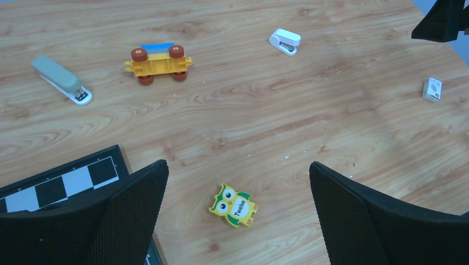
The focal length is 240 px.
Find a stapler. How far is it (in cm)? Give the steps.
Position in the image: (283, 40)
Opposite edges: (272, 34), (296, 46)
Apparent size = √((296 - 272)² + (46 - 34)²) = 27 px
True size ≈ 5.9 cm
Depth = focal length · true size / apparent size = 240 · 5.9 / 27 = 52.4 cm
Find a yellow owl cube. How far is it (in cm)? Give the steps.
Position in the image: (233, 206)
Opposite edges: (215, 197), (252, 215)
Apparent size = √((252 - 215)² + (215 - 197)²) = 41 px
True size ≈ 6.4 cm
Depth = focal length · true size / apparent size = 240 · 6.4 / 41 = 37.5 cm
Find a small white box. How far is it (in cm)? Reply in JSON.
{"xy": [432, 85], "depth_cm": 54.8}
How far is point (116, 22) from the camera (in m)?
0.508
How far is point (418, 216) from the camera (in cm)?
6.4
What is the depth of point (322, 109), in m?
0.495
